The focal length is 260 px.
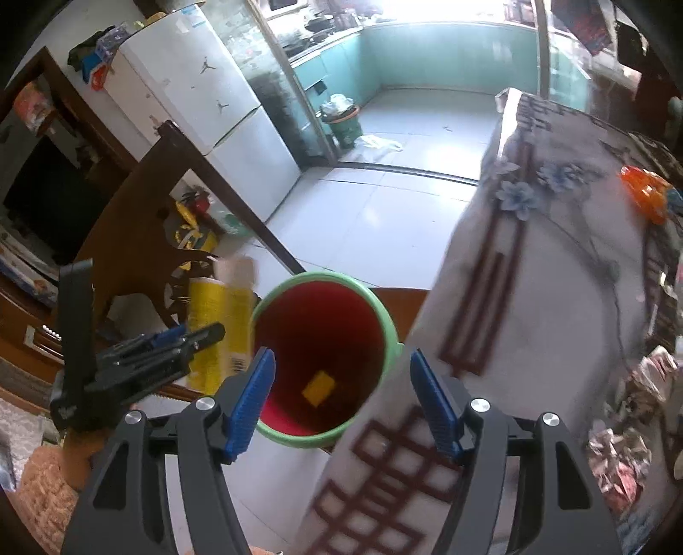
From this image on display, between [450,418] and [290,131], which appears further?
[290,131]

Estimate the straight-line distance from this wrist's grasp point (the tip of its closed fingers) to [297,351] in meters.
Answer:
0.356

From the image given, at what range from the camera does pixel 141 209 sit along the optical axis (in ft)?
1.012

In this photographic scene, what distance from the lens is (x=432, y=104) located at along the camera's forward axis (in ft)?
5.620

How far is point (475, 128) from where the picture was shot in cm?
141.2

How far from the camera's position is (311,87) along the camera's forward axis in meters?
1.425

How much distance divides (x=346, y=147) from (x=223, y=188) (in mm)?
1518

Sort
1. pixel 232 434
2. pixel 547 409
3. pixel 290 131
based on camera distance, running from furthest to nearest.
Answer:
pixel 290 131 → pixel 547 409 → pixel 232 434

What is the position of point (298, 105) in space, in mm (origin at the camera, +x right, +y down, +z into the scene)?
(-264, -1082, 1273)

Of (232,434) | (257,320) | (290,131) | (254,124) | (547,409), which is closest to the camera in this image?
(232,434)

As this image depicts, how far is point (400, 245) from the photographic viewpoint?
1.168 meters

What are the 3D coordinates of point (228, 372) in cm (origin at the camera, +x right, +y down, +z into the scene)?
(-10.8, 8.0, 22.2)

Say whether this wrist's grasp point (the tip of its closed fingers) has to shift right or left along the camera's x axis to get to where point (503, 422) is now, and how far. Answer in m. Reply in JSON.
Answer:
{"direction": "right", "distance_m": 0.048}

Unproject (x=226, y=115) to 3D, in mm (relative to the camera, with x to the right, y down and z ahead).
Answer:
(-606, -900, 1053)

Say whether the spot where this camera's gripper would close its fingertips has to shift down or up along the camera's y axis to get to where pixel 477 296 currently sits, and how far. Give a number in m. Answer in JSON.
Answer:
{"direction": "up", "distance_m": 0.028}

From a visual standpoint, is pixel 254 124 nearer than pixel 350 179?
Yes

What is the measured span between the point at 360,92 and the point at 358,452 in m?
2.530

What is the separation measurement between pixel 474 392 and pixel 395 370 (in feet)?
0.246

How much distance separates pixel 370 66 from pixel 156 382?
2771 millimetres

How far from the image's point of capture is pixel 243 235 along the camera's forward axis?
1.600m

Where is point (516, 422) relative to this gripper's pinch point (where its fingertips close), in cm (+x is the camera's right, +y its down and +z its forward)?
(5.7, 0.9, -6.4)

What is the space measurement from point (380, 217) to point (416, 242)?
246 millimetres

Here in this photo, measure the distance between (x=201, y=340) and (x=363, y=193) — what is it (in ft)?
4.493

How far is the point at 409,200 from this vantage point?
1.281 m

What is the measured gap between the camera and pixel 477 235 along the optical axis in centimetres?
24.7

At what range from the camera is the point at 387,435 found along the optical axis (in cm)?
19.0

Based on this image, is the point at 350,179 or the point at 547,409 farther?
the point at 350,179
